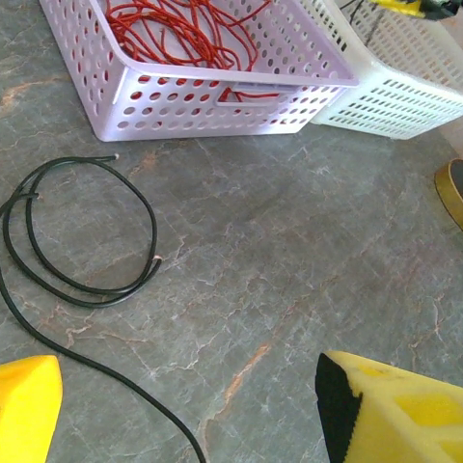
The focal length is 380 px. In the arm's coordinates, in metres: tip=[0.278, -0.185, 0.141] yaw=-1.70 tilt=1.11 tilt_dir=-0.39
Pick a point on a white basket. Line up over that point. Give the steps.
White basket: pixel (421, 82)
Going straight down, the gripper lands at: (74, 432)
Gap right in the image ≈ 0.261 m
Gap up in the image ≈ 0.299 m
Image right, in the arm's axes = (cos(yaw), sin(yaw)) = (cos(-1.70), sin(-1.70)) = (-0.129, -0.992)
Image up, in the arm's axes = (-sin(yaw), cos(yaw)) = (0.992, -0.129)
Move = gap right · image right + gap up · image up = 0.261 · (-0.129, -0.992) + 0.299 · (0.992, -0.129) = (0.263, -0.297) m
Goal = tip + move = (0.278, -0.185) + (0.263, -0.297) = (0.541, -0.482) m
Length of the move = √(0.263² + (-0.297)²) = 0.397 m
Lined up already (within 0.02 m)? 0.397 ≥ 0.02, so no
